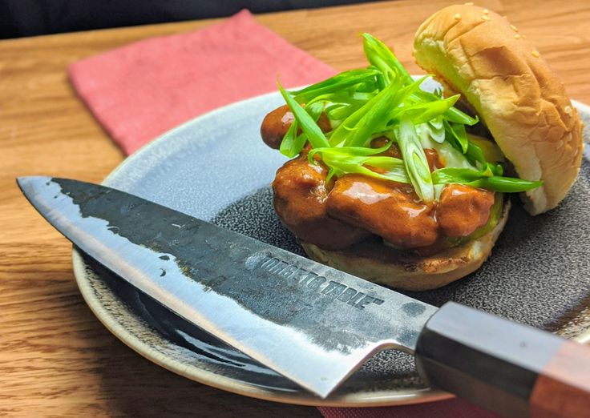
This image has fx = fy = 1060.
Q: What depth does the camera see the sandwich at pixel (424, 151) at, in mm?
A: 505 mm or so.
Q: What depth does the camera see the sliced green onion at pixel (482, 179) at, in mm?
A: 500 mm or so.
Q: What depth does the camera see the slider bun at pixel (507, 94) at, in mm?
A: 495 mm or so.
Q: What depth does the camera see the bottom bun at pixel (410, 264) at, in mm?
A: 495 mm or so.
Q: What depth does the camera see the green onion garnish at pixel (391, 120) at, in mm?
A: 513 mm or so.
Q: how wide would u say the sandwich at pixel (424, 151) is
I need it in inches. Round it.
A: That'd be about 5 in.
